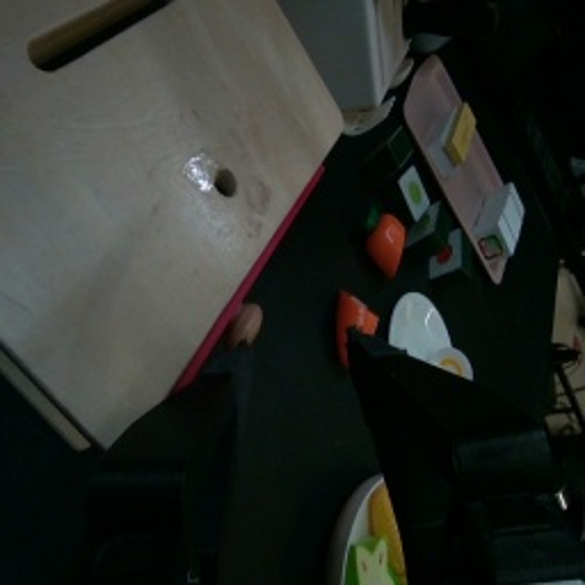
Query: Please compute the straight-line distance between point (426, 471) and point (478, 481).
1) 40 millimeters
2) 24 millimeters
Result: 1
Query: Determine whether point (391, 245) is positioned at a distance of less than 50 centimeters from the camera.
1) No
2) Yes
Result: 2
